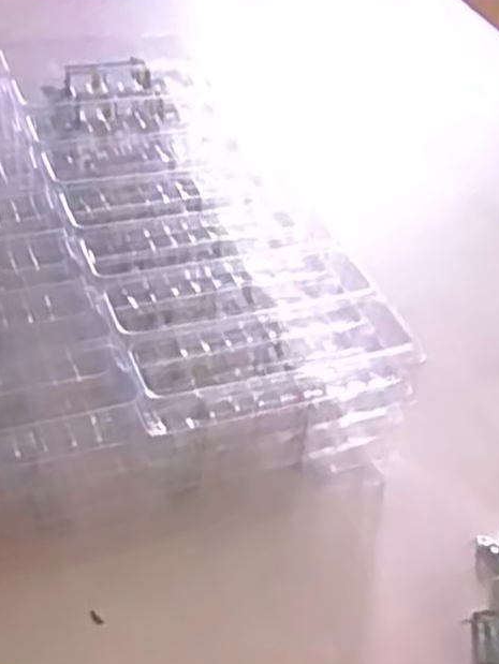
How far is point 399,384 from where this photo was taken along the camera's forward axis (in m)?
0.520

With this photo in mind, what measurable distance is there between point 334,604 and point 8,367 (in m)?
0.231

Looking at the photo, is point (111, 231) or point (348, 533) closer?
point (348, 533)

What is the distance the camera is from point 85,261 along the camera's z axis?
55.8 centimetres

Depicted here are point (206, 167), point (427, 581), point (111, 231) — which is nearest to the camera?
point (427, 581)

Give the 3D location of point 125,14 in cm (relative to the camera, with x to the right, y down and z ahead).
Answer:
(-15.8, -40.0, 109.8)

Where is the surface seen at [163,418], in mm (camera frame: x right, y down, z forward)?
(-47, 48, 465)

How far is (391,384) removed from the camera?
0.522 m

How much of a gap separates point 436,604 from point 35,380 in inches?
10.48

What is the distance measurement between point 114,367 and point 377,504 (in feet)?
0.639

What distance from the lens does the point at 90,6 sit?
3.504 feet

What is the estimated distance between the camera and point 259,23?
1215 mm

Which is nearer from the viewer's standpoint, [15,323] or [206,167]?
[15,323]

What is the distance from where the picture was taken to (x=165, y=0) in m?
1.135

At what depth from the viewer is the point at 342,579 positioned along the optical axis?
0.508 meters

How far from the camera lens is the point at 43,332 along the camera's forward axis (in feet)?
1.704

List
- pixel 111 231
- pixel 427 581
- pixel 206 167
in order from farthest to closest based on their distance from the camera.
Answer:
pixel 206 167 > pixel 111 231 > pixel 427 581

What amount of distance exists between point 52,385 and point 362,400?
18.3 centimetres

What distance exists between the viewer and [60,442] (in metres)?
0.445

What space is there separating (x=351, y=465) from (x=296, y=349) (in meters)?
0.086

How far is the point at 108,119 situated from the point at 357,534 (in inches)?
15.42

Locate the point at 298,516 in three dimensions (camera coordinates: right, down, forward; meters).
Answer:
(0.030, 0.114, 0.528)
